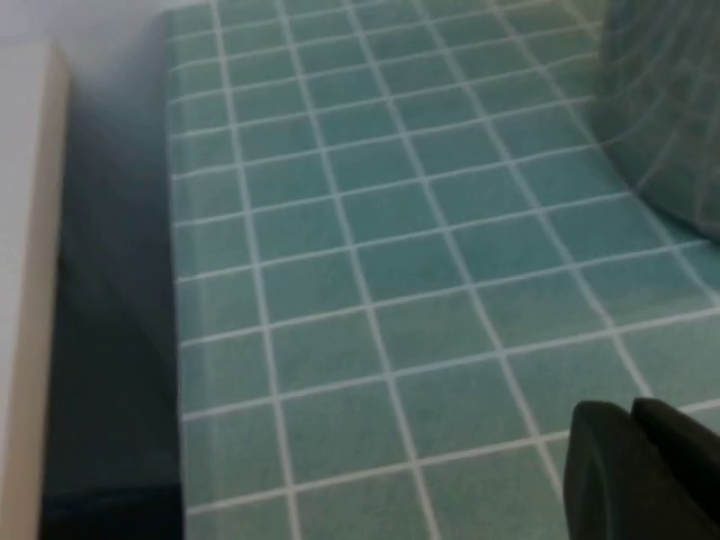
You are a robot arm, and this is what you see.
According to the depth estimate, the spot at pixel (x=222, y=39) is 20.7 inches from the camera.
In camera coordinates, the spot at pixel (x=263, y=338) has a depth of 12.6 inches.
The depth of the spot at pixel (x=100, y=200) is 26.0 inches.
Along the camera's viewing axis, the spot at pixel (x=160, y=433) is 36.0 inches out.
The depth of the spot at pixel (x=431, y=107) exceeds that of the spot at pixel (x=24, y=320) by 3.1 inches.
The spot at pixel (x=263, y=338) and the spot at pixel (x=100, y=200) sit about 16.2 inches from each other.
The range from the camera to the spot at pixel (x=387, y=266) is 13.5 inches.
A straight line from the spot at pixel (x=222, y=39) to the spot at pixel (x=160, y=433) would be 22.6 inches long.
